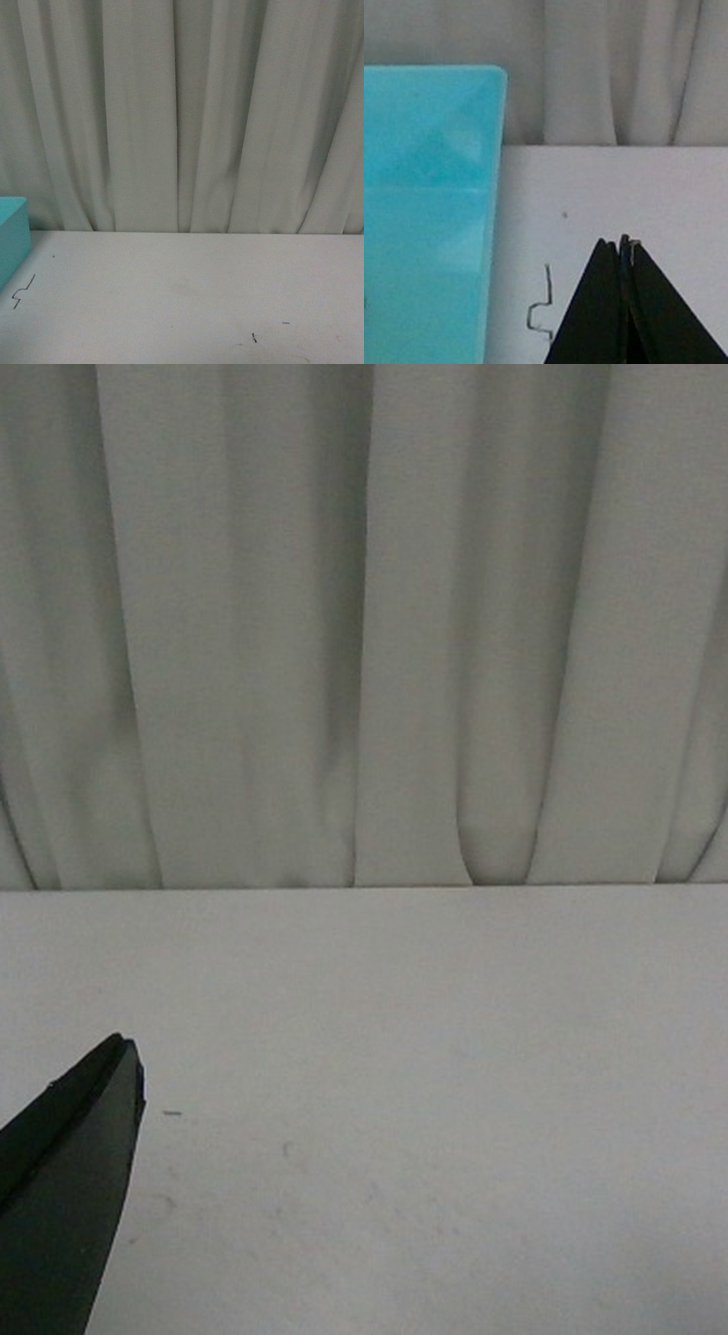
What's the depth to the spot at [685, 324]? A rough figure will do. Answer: Around 82 millimeters
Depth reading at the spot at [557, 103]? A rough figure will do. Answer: Around 542 millimeters
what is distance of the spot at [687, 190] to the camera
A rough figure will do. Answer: Around 532 millimeters
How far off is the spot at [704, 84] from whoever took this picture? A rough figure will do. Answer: Around 528 millimeters
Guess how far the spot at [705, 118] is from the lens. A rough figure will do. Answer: Around 553 millimeters
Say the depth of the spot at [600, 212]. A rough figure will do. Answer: Around 511 millimeters
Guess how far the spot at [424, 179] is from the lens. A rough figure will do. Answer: Around 520 millimeters
